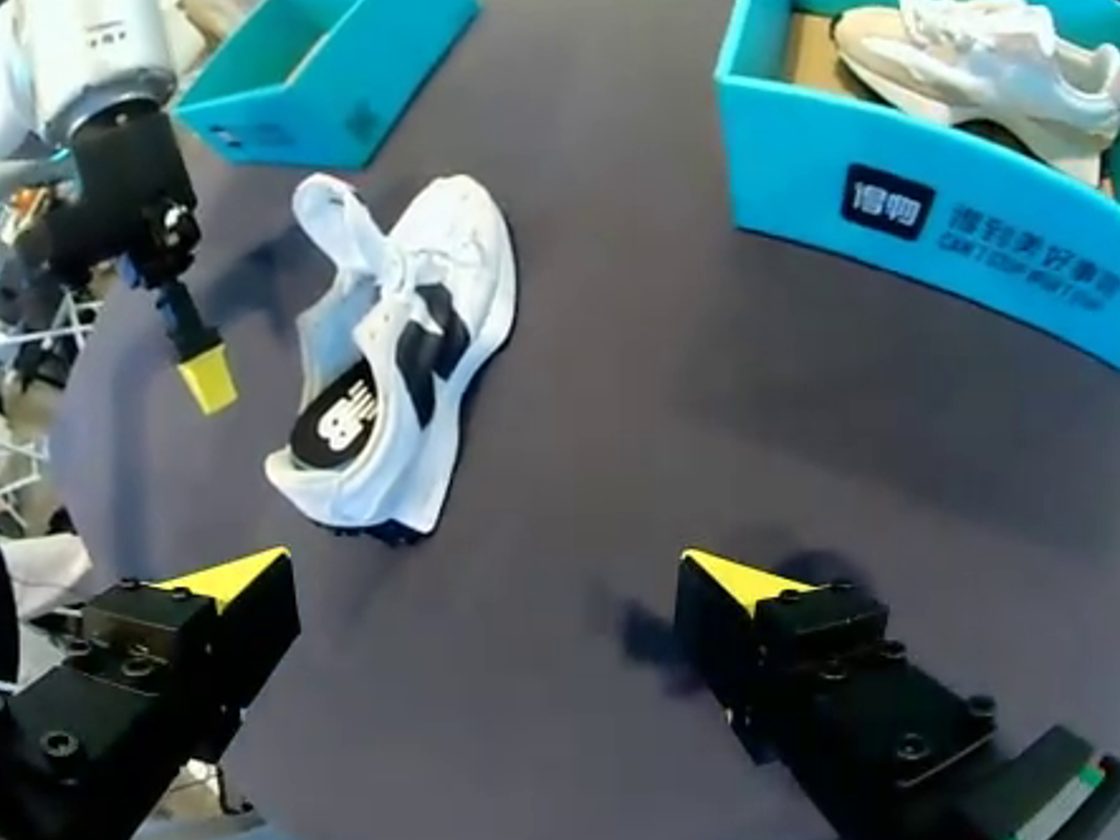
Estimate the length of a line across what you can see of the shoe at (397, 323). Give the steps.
Actual size ≈ 23.6 cm
Opposite edges: (375, 531), (410, 204)
Size in pixels = √((410 - 375)² + (531 - 204)²) = 329 px
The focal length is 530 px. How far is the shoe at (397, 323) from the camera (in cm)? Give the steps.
Distance from the camera = focal length × actual size / size in pixels = 530 × 23.6 / 329 = 38.0 cm
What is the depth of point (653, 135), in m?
0.414
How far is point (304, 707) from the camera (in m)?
0.366
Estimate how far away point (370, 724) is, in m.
0.338
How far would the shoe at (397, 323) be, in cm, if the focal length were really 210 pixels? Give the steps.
Distance from the camera = focal length × actual size / size in pixels = 210 × 23.6 / 329 = 15.1 cm
